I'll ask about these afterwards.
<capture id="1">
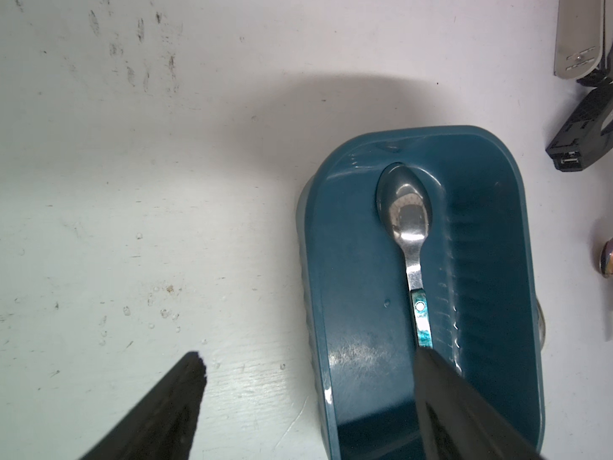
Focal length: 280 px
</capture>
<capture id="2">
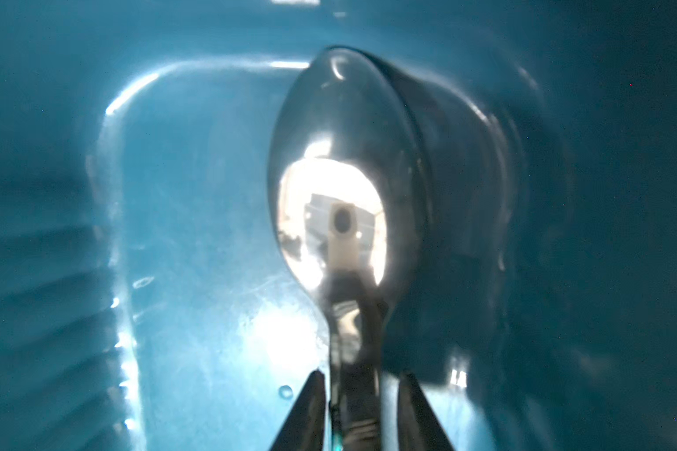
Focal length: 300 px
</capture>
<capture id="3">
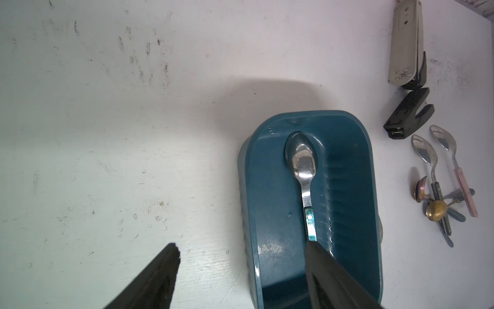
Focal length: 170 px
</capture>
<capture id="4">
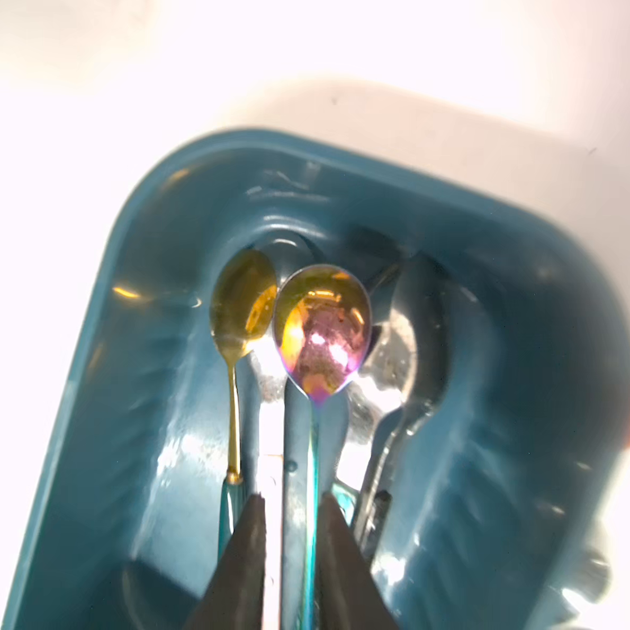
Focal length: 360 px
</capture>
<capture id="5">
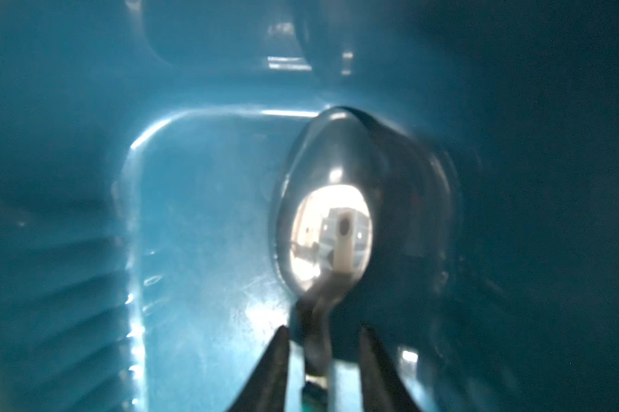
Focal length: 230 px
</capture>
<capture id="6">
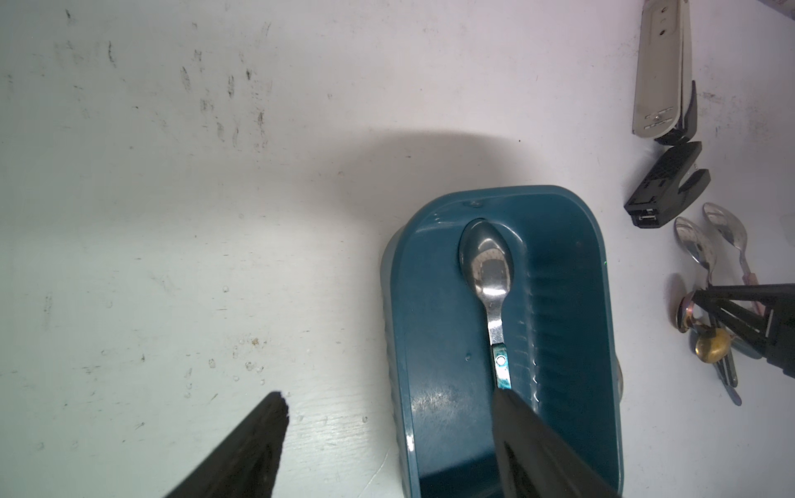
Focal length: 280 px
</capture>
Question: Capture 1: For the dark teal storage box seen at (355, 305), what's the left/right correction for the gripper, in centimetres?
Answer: right: 3.4

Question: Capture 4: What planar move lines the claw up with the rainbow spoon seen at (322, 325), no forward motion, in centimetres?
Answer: right: 1.6, then up: 2.1

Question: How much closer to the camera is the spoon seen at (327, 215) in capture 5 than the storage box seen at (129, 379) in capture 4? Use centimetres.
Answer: 8.1

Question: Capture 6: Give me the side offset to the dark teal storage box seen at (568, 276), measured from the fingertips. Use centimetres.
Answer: right: 14.0

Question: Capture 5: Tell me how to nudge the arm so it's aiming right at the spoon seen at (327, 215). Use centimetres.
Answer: right: 0.3, then up: 5.3

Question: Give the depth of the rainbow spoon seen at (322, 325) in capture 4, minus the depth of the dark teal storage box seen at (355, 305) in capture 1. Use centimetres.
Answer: -9.0

